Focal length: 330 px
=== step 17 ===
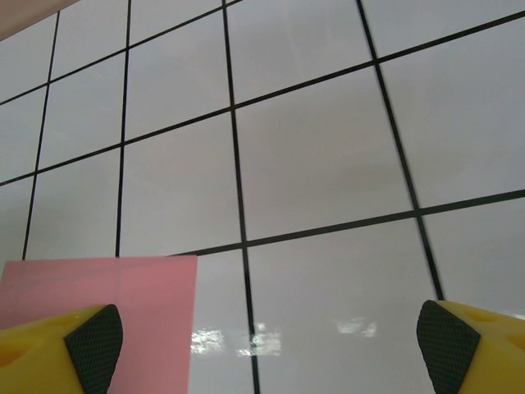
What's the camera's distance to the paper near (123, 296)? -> 22.0 cm
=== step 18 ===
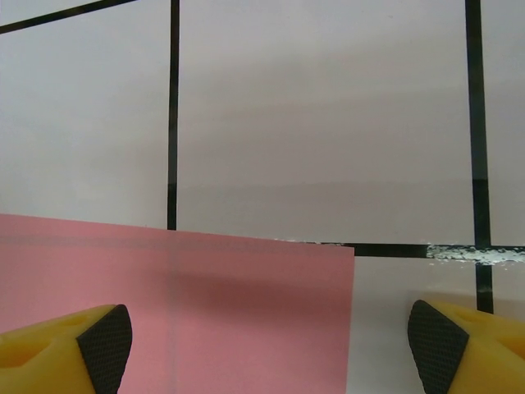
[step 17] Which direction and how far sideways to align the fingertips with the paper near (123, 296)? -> Left 9.7 cm
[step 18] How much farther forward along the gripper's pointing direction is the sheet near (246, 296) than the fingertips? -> 1.6 cm
